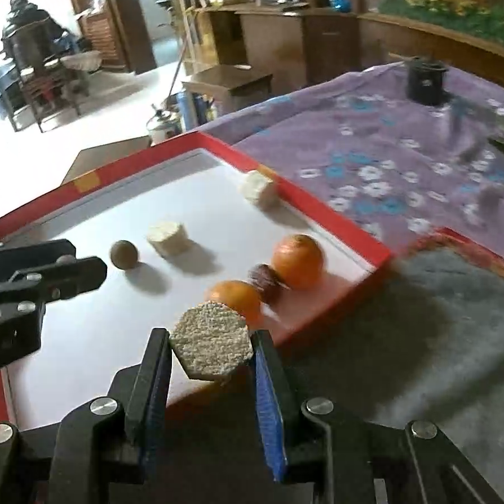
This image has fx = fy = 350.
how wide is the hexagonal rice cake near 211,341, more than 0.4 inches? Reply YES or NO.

YES

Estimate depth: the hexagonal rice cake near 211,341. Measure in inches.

Around 4.4 inches

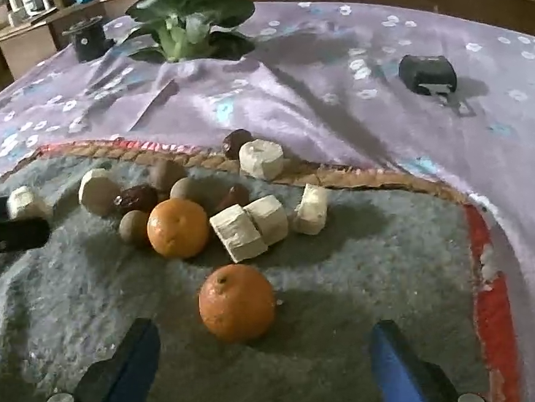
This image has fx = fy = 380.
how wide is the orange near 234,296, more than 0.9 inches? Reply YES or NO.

YES

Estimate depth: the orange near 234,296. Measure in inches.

Around 6.1 inches

